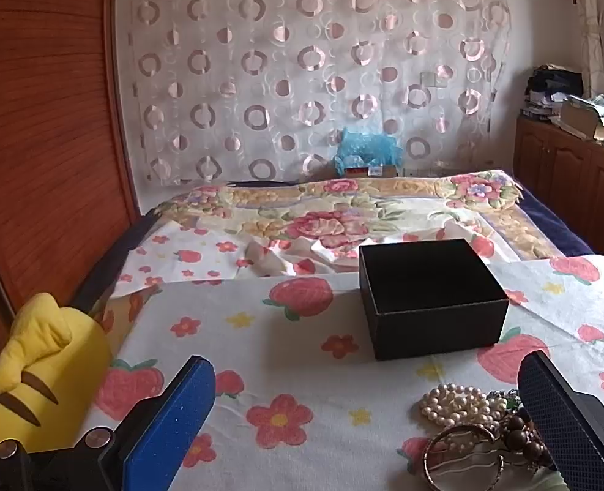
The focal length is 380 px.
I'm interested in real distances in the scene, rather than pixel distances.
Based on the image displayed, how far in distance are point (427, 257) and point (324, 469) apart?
0.266 meters

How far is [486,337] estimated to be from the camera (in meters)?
0.323

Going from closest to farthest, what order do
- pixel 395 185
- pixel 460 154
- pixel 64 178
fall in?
pixel 64 178, pixel 395 185, pixel 460 154

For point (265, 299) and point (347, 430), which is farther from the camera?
point (265, 299)

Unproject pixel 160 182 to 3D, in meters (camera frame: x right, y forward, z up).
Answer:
(-0.912, 2.257, 0.396)

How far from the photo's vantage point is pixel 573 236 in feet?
3.369

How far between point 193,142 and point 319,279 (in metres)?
1.929

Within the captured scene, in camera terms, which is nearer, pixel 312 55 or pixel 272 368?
pixel 272 368

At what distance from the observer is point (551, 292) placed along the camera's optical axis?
0.388 metres

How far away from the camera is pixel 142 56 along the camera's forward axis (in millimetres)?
1898

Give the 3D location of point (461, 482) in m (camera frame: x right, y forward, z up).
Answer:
(0.107, 0.212, -0.171)

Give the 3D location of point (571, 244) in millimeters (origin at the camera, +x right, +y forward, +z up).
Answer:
(859, 984, 6)

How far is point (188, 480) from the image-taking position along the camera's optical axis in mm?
238

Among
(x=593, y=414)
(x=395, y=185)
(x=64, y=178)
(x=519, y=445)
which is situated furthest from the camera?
(x=395, y=185)

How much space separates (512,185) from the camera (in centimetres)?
133.8

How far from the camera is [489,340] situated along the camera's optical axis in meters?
0.326

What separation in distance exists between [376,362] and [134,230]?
3.569ft

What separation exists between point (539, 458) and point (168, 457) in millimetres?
245

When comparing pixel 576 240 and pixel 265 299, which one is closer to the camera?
pixel 265 299

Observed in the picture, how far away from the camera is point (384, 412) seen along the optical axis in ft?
0.928

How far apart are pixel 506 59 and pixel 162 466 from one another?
97.59 inches

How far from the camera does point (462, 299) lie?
0.391 m

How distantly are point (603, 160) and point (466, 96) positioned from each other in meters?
0.925
